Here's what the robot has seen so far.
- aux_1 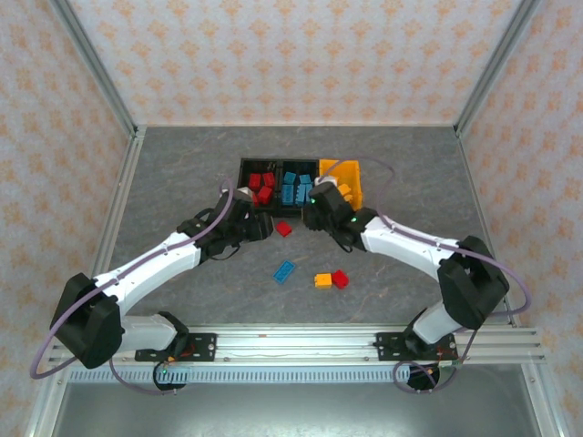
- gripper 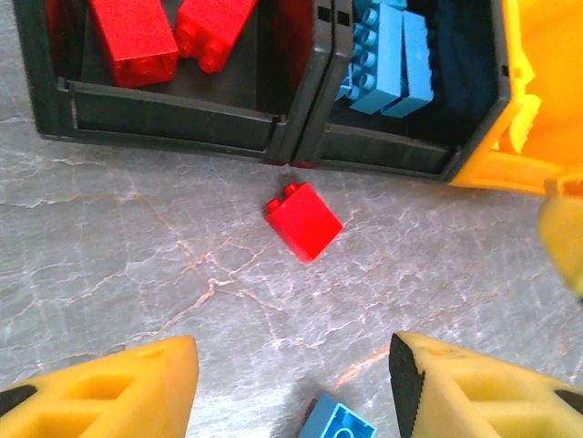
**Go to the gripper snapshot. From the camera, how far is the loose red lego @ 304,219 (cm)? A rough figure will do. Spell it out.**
twenty-two centimetres

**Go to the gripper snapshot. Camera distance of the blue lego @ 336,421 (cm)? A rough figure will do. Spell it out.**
twenty-one centimetres

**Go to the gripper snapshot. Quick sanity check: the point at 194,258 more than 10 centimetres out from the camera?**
yes

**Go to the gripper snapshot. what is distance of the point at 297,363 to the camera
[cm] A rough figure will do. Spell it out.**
twenty-two centimetres

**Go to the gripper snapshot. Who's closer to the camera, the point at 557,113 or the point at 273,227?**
the point at 273,227

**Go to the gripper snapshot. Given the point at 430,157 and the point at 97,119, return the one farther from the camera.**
the point at 430,157

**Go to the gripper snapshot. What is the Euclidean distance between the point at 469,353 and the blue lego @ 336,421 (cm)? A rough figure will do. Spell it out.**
sixteen centimetres

